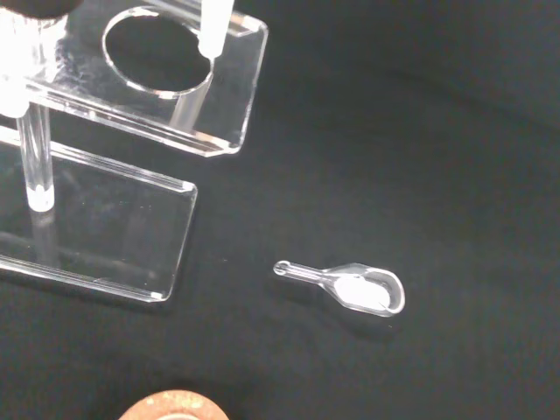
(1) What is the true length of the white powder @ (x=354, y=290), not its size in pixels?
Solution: It comes to about 4.9 cm.
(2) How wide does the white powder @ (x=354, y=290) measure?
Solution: 2.1 cm or so.
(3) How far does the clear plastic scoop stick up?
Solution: Its top is 2.1 cm up.
